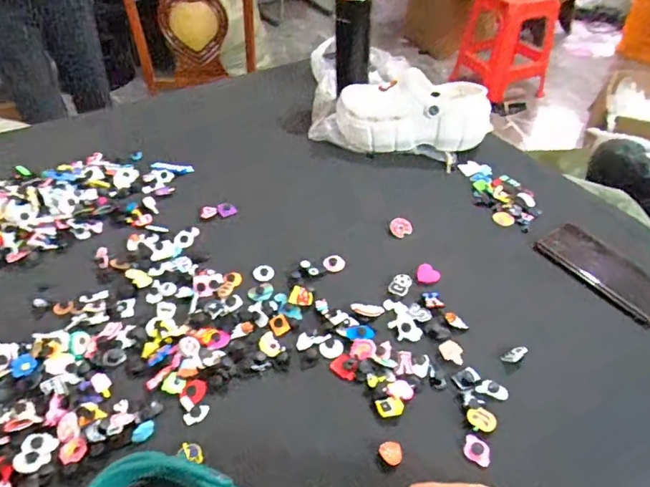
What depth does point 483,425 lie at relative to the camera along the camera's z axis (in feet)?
1.496

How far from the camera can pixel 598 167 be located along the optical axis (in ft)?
3.849

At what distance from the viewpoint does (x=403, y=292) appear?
0.578 meters

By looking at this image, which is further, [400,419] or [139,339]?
[139,339]

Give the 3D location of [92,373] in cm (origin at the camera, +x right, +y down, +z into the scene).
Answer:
(-24.5, 13.7, 51.1)

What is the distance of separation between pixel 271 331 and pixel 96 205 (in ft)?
1.185

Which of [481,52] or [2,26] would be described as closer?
[2,26]

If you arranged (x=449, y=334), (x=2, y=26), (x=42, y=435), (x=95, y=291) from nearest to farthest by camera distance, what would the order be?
(x=42, y=435), (x=449, y=334), (x=95, y=291), (x=2, y=26)

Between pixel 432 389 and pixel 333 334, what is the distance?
0.121 meters

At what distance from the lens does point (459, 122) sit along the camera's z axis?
767mm

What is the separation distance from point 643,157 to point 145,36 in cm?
152.4

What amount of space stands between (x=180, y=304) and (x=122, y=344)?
81mm

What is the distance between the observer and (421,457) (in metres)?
0.443

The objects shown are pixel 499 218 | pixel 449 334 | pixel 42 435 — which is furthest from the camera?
pixel 499 218

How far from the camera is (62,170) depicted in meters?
0.718

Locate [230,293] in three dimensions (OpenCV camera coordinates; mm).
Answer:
(-114, 61, 587)

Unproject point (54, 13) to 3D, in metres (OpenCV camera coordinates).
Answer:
(-0.869, -0.740, 1.559)

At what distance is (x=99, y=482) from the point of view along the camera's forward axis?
345 millimetres

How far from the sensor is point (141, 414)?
1.552 ft

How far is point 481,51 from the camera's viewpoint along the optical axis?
257.9cm

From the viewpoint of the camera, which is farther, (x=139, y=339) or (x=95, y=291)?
(x=95, y=291)

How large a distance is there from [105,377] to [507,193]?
1.884 feet

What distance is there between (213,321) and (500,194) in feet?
1.452
